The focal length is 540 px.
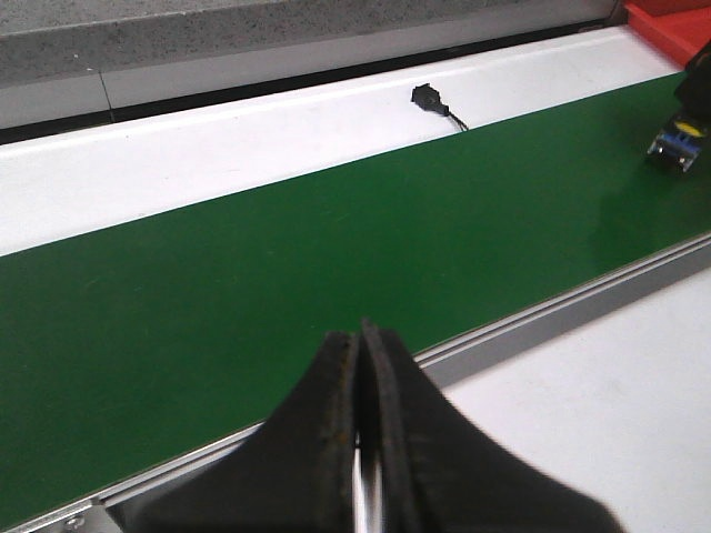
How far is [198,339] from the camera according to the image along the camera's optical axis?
286 mm

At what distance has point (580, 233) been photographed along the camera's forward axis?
1.171 ft

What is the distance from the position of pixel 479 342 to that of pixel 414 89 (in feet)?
1.004

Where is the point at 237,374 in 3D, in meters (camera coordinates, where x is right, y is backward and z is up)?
(-0.060, -0.274, -0.067)

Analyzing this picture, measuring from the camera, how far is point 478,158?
0.395 meters

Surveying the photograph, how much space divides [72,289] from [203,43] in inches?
9.86

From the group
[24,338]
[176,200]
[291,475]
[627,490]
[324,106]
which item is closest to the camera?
[291,475]

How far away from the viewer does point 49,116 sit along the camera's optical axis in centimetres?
46.2

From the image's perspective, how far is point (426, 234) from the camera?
0.344m

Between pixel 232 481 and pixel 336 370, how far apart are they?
0.114ft

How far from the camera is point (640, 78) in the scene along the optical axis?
23.89 inches

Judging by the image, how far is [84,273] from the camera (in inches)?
12.02

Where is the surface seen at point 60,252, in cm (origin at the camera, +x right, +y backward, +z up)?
(-16.8, -31.2, -0.6)

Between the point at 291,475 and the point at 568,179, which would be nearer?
the point at 291,475

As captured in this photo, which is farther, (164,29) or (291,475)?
(164,29)

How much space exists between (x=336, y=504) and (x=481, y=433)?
2.5cm

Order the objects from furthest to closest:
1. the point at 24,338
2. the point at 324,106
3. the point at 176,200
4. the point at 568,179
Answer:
the point at 324,106, the point at 176,200, the point at 568,179, the point at 24,338

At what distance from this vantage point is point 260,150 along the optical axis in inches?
18.89

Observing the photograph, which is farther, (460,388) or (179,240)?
(460,388)

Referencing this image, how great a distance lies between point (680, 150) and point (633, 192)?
43mm

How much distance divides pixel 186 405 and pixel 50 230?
22.1cm

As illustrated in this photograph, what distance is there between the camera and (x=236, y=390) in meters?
0.269

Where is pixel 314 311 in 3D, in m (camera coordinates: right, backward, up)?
(-0.023, -0.302, -0.039)
